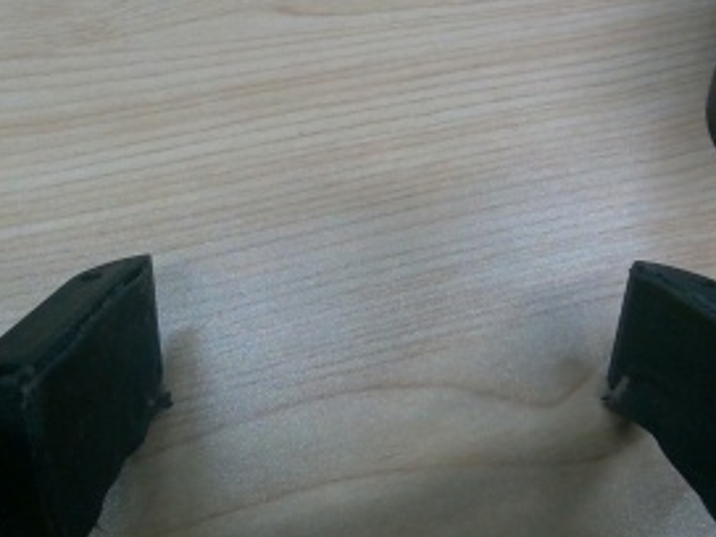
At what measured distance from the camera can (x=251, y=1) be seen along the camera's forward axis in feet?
0.534

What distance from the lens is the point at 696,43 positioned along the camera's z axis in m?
0.170

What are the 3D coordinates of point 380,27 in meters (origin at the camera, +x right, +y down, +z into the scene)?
(0.006, -0.068, 0.162)

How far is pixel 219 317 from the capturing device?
0.125m

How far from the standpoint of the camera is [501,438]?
0.393ft

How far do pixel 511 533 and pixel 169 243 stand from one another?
0.096 m

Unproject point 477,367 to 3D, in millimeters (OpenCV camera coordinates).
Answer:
(26, 22, 125)

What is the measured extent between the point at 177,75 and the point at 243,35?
0.022 metres

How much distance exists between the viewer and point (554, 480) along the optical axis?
11.7cm

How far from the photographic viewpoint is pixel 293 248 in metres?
0.133

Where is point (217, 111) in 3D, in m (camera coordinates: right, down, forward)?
(-0.036, -0.040, 0.146)

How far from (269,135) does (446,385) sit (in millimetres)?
75

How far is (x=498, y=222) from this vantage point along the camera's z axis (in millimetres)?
140

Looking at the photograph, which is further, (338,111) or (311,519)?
(338,111)

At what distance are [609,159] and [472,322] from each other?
60mm

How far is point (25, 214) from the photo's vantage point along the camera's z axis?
13.1cm

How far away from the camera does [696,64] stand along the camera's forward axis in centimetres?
16.6

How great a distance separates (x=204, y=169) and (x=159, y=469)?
70mm

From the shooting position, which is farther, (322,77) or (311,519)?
(322,77)

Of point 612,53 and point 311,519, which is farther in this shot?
point 612,53

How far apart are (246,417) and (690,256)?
0.366 ft
